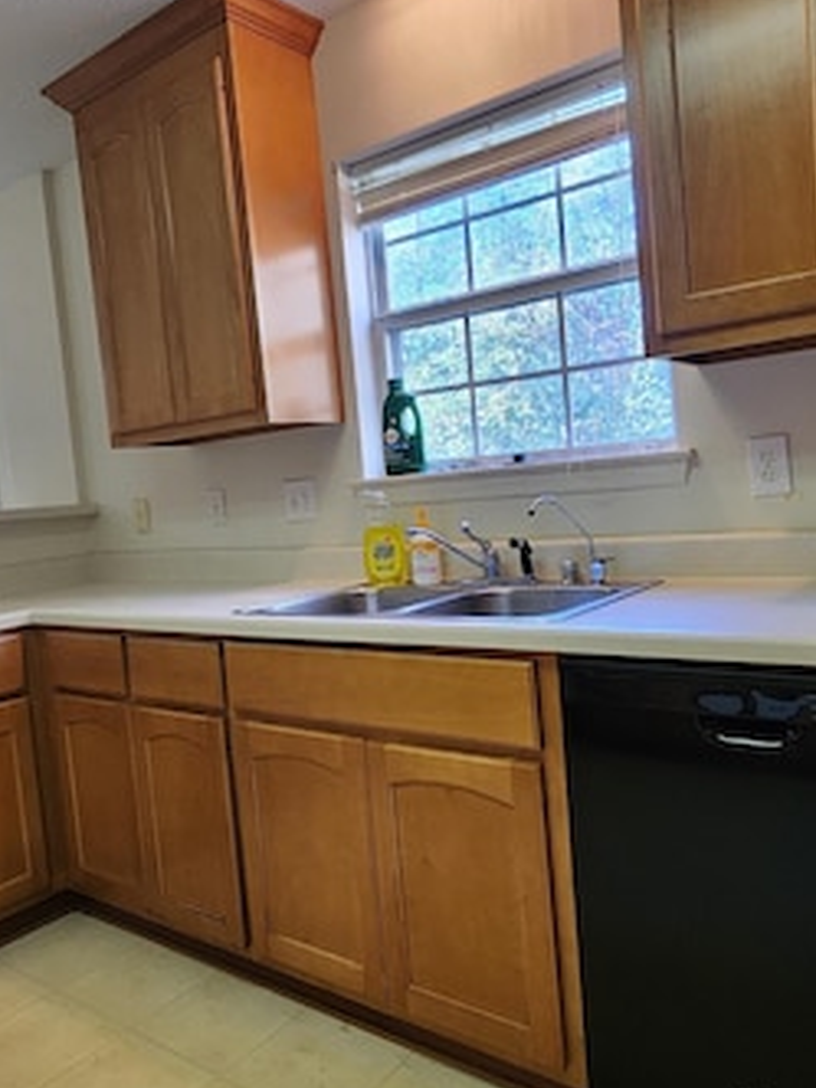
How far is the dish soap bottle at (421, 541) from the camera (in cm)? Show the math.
Edges: (422, 505), (428, 586)
Real size ≈ 20.6 cm
Size in pixels = √((428 − 422)² + (586 − 505)²) = 81 px
Focal length ≈ 880 px
Distance from the camera = focal length × real size ÷ size in pixels = 880 × 20.6 ÷ 81 = 223.8 cm
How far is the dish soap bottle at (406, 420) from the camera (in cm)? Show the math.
Edges: (397, 377), (403, 475)
Real size ≈ 26.2 cm
Size in pixels = √((403 − 397)² + (475 − 377)²) = 98 px
Distance from the camera = focal length × real size ÷ size in pixels = 880 × 26.2 ÷ 98 = 235.3 cm
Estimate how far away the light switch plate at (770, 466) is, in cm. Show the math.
Edges: (770, 434), (770, 498)
Real size ≈ 12.7 cm
Size in pixels = 498 − 434 = 64 px
Distance from the camera = focal length × real size ÷ size in pixels = 880 × 12.7 ÷ 64 = 174.6 cm
